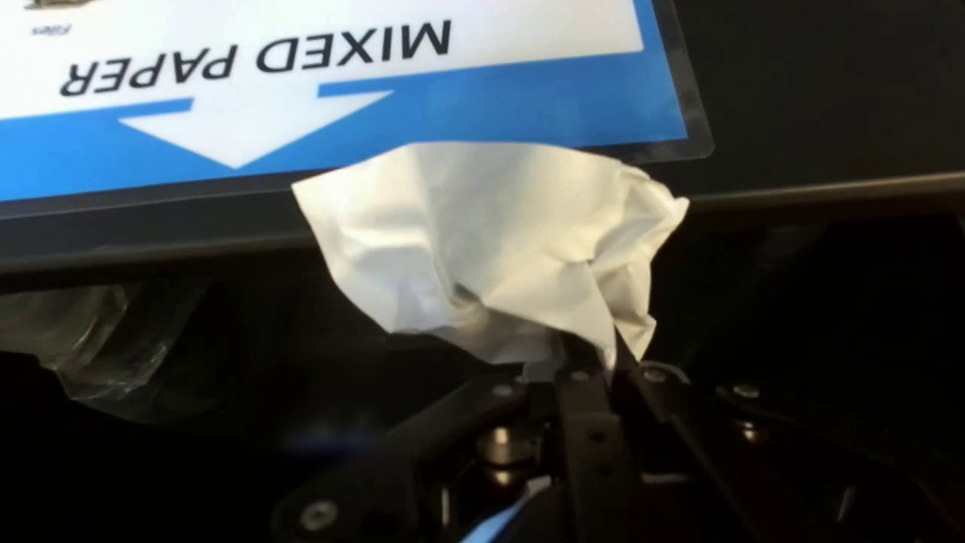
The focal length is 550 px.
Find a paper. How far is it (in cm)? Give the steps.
Pixel: (491, 240)
Endpoints: (319, 244), (651, 260)
Span in pixels = sqrt((651 - 319)**2 + (260 - 244)**2) = 332 px
Actual span ~ 9.2 cm
Depth = focal length * actual span / span in pixels = 550 * 9.2 / 332 = 15.2 cm
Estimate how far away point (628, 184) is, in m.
0.149
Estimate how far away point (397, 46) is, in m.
0.197
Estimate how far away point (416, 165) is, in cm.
14.6
